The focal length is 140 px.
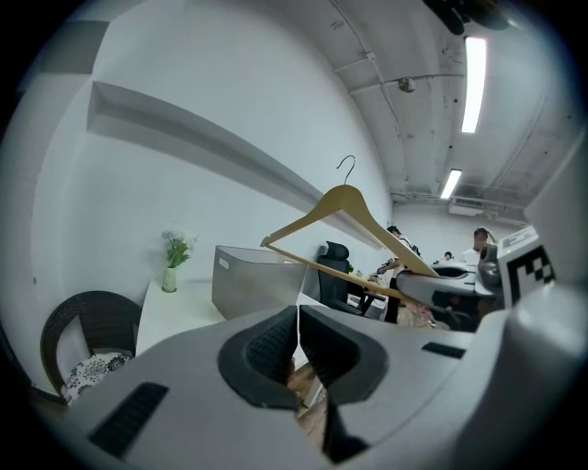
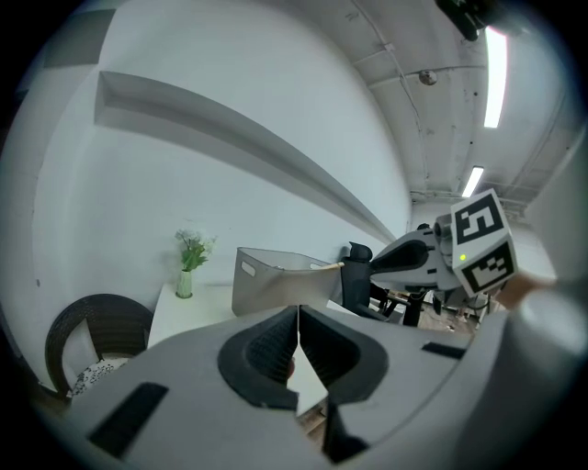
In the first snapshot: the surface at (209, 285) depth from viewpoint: 0.618 m
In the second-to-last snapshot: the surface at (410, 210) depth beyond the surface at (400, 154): 1.614 m
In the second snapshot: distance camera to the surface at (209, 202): 0.546 m
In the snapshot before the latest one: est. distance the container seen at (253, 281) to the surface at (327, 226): 1.233 m
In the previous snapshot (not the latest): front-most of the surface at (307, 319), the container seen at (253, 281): the surface at (307, 319)
